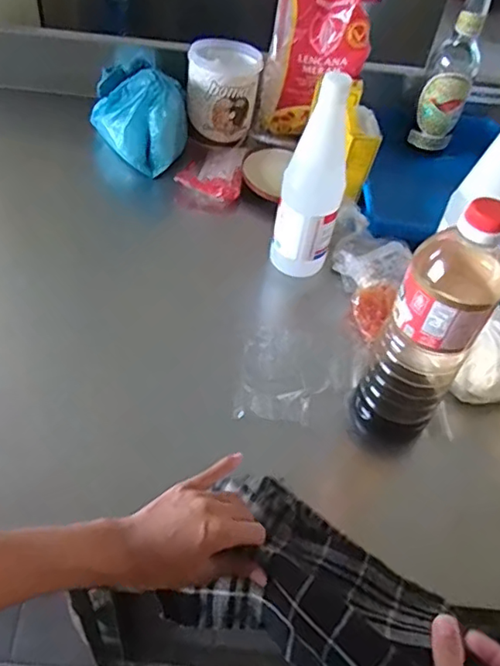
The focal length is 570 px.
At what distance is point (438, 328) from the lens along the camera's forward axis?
0.467m

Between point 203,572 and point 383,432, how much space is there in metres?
0.249

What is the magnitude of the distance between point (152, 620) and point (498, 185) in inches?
35.07

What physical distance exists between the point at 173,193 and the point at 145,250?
9.5cm

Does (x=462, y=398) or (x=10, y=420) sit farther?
(x=10, y=420)

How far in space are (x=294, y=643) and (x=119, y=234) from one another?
23.22 inches

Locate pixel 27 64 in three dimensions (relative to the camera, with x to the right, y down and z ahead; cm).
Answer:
(-48.8, -58.9, 118.9)

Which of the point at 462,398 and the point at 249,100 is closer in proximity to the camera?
the point at 462,398

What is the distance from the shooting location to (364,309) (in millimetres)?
680

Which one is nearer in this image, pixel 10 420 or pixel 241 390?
pixel 241 390

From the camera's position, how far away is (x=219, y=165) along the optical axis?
0.837m

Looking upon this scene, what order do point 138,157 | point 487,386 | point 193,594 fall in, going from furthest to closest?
point 138,157 → point 487,386 → point 193,594

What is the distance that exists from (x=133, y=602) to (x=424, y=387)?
73.9 cm

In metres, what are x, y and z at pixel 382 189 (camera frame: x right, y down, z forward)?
(0.232, -0.252, 0.999)

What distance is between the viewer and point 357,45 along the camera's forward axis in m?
0.859

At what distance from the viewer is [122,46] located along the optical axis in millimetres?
898

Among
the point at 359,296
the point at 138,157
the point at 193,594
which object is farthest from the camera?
the point at 138,157

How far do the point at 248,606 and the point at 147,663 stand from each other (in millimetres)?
648

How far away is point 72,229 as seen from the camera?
0.850m

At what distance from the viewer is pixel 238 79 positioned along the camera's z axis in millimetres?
808

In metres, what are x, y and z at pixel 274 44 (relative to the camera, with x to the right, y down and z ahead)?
(0.038, -0.453, 0.867)

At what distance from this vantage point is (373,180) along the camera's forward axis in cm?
99.3

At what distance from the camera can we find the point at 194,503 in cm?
44.8
